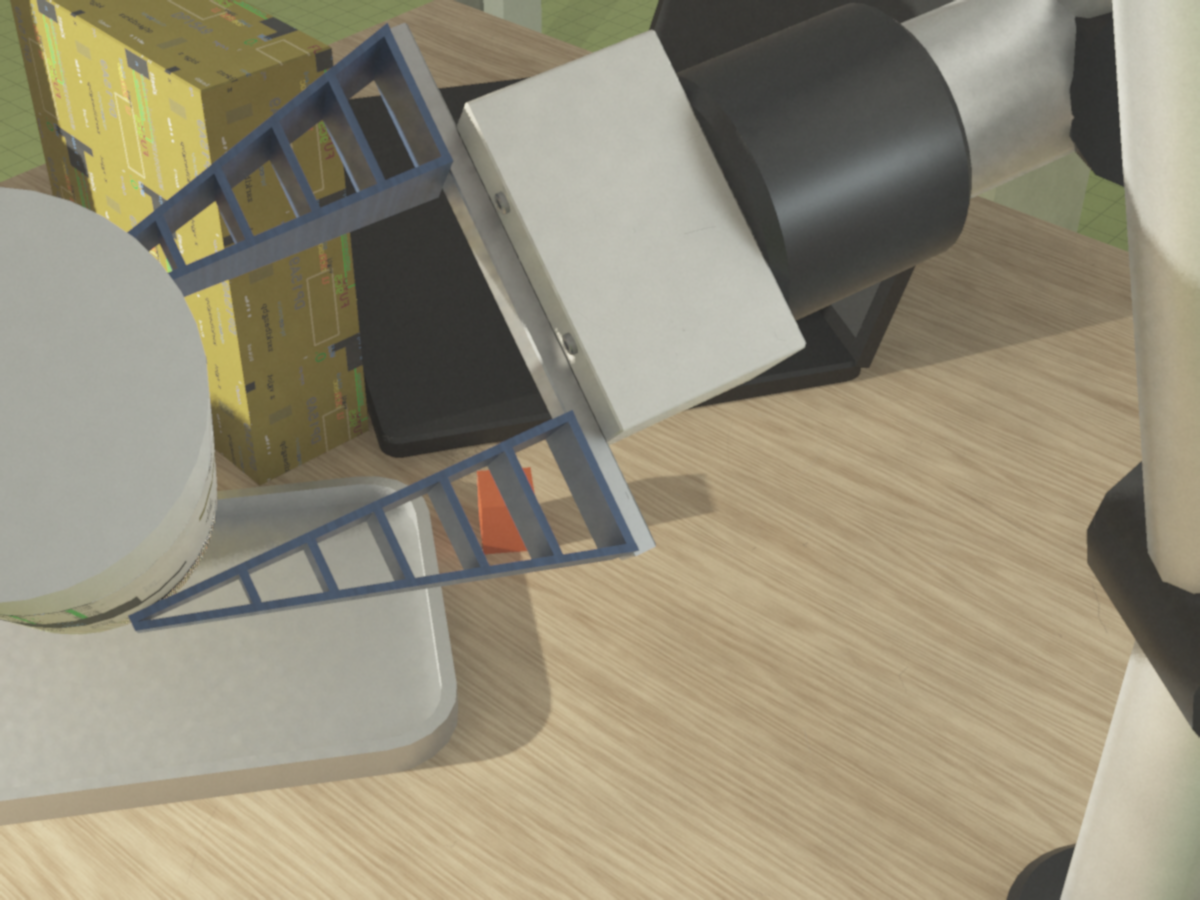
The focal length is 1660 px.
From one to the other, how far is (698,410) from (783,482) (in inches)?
2.60

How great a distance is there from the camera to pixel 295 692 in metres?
0.65

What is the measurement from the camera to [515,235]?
0.36 meters

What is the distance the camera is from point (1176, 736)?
17.58 inches

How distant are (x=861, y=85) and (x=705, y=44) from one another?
0.65m

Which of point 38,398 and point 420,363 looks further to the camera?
point 420,363

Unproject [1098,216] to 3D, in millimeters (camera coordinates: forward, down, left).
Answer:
(2369, -334, -713)

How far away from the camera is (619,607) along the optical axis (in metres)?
0.69

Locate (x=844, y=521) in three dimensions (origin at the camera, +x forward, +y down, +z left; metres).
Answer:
(0.740, 0.032, -0.109)

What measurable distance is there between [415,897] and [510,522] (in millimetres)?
184

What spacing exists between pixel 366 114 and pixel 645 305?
70.7 cm

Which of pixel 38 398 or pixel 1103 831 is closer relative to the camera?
pixel 38 398

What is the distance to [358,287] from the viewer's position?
867 millimetres

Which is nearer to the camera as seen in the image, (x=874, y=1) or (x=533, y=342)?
(x=533, y=342)

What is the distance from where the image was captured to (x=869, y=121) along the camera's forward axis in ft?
1.19

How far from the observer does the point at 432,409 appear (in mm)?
783

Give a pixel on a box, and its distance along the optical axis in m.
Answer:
(156, 131), 0.678 m

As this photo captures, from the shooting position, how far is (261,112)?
2.164ft
